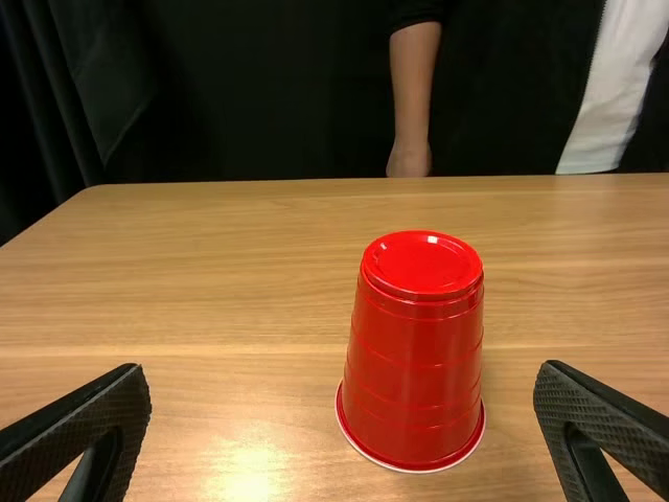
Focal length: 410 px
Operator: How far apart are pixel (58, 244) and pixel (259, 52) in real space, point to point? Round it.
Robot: About 36 cm
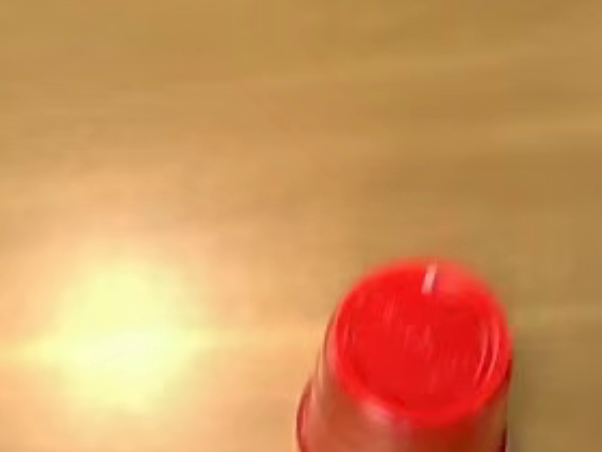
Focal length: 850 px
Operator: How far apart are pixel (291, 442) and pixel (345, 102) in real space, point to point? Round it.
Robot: About 19 cm
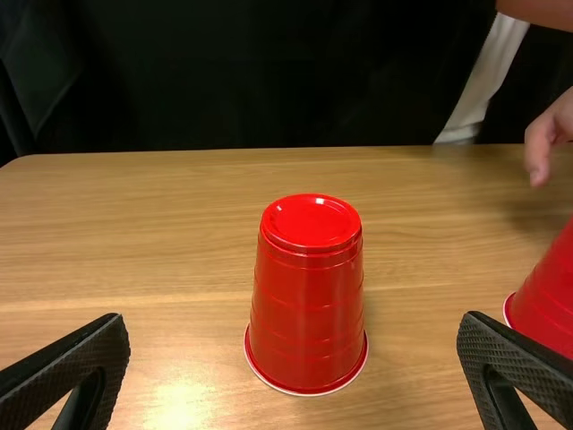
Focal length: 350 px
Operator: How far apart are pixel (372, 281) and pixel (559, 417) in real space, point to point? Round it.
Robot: About 28 cm
